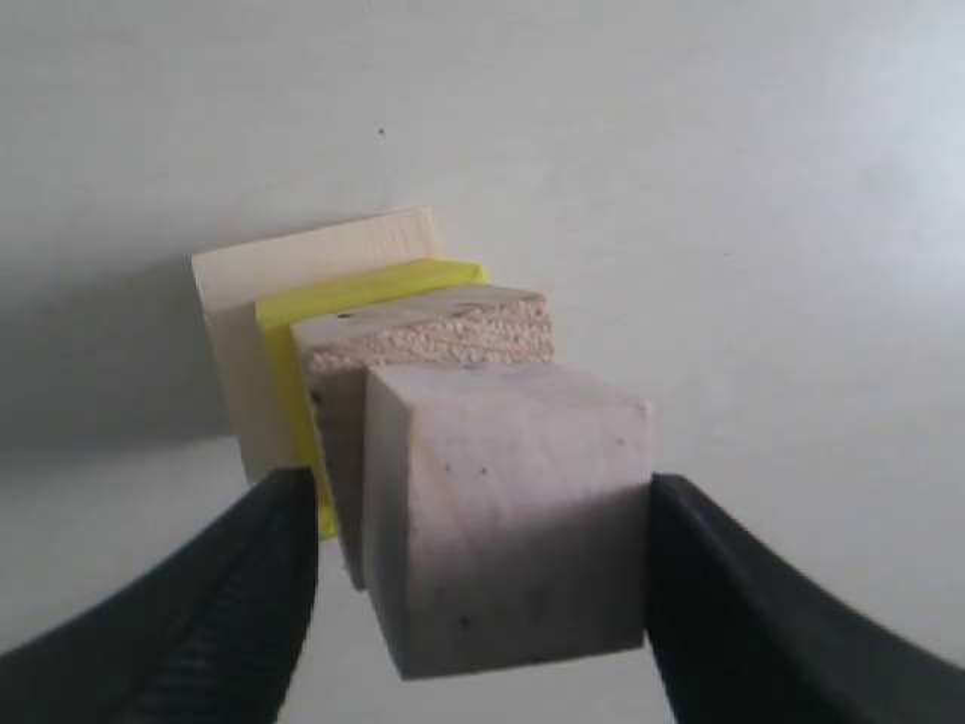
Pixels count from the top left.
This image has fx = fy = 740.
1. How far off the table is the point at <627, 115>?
about 0 mm
